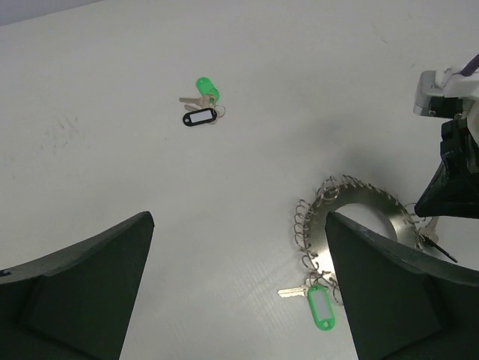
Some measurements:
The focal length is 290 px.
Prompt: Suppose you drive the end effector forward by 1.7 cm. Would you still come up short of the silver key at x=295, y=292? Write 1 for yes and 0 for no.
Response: 1

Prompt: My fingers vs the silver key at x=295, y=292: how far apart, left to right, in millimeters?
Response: right by 63 mm

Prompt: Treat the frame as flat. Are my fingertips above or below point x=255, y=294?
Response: above

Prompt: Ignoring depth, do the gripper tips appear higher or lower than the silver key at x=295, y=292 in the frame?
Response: higher

